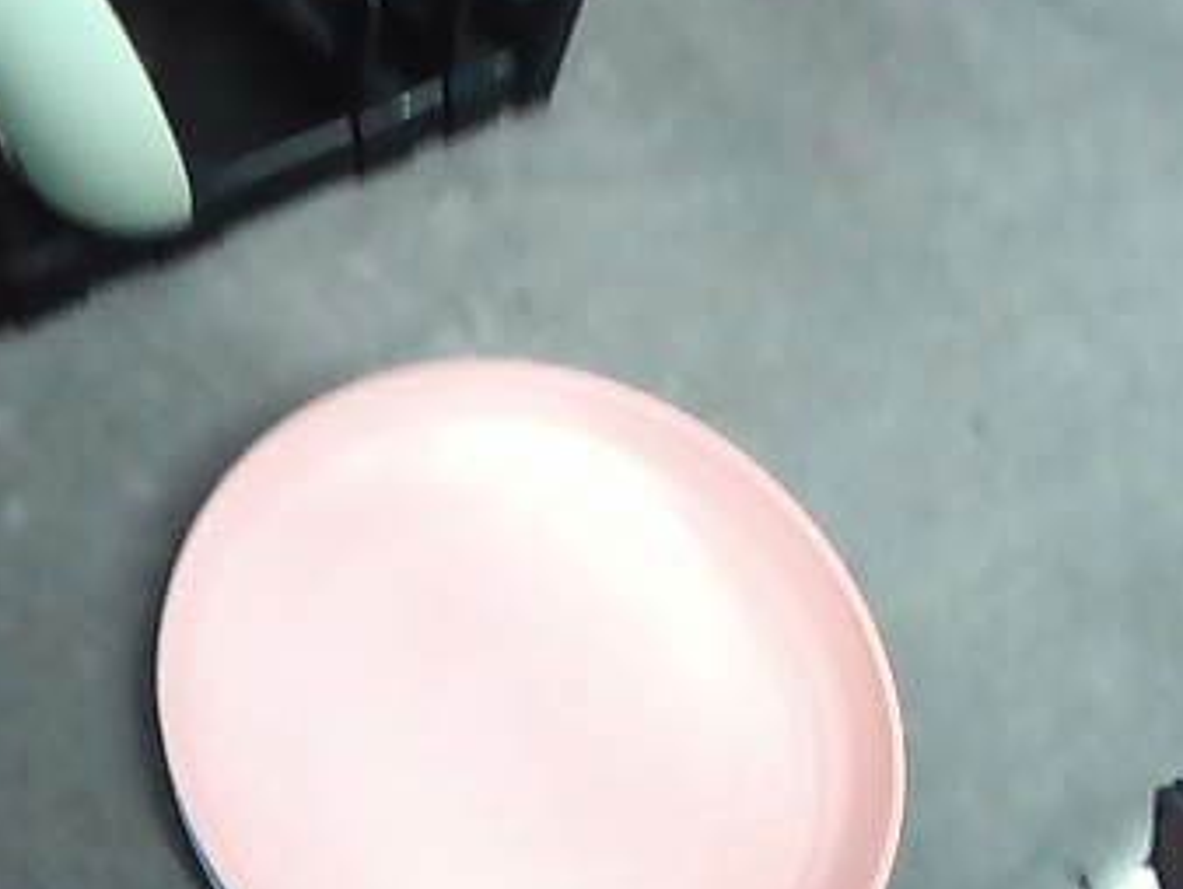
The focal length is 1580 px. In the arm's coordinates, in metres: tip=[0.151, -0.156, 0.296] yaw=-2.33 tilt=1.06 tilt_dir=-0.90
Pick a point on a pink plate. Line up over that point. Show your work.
Pink plate: pixel (526, 701)
Spot straight below the gripper: below the picture
Offset right in the picture ≈ 0.051 m
Offset up in the picture ≈ 0.170 m
Picture right, in the arm's axes = (cos(yaw), sin(yaw)) = (cos(-2.33), sin(-2.33)) = (-0.688, -0.725)
Picture up, in the arm's axes = (-sin(yaw), cos(yaw)) = (0.725, -0.688)
Move = offset right · picture right + offset up · picture up = 0.051 · (-0.688, -0.725) + 0.170 · (0.725, -0.688) = (0.088, -0.154) m
Target = tip + move = (0.151, -0.156) + (0.088, -0.154) = (0.239, -0.310) m
Length of the move = √(0.088² + (-0.154)²) = 0.177 m
Lined up to begin with (within 0.02 m)? 0.177 ≥ 0.02, so no
